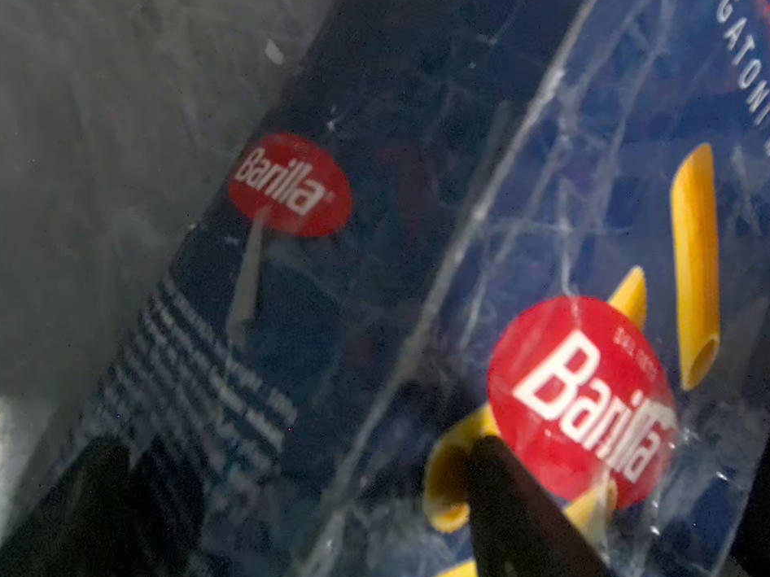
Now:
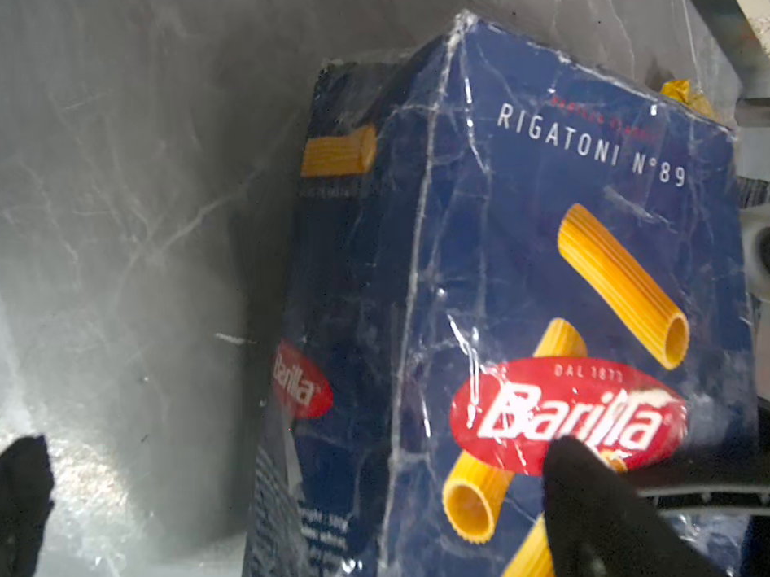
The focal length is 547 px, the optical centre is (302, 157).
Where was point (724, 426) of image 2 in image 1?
moved
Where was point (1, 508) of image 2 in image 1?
on the gripper
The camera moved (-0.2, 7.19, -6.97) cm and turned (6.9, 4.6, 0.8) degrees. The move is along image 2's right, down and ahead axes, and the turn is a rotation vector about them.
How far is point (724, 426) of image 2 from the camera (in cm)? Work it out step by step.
Same point in image 1: it moved, so can't triangulate
Estimated depth ≈ 17.8 cm
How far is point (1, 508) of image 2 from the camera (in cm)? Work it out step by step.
Same point in image 1: it moves with the camera, so can't triangulate
Estimated depth ≈ 7.6 cm
